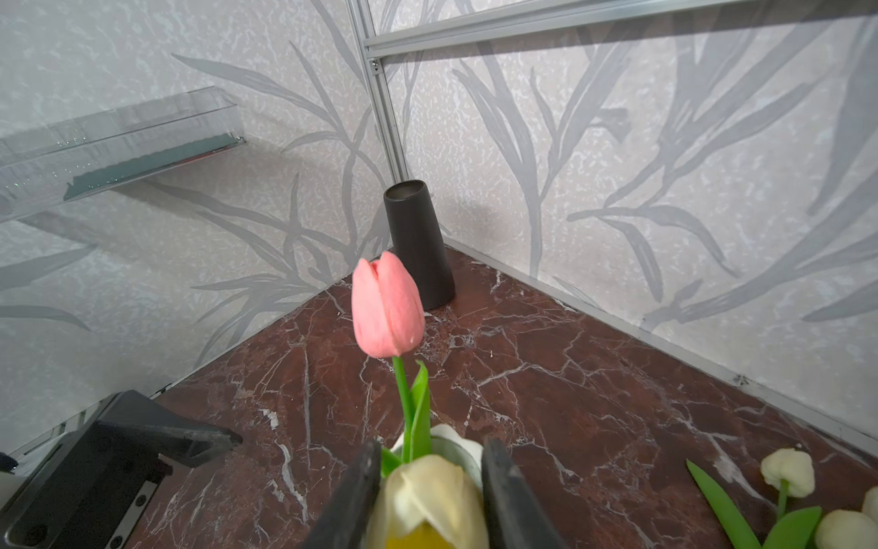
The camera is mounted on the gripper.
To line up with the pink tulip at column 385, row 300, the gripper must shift left.
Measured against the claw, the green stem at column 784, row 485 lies right.
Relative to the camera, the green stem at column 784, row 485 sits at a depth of 0.292 metres.
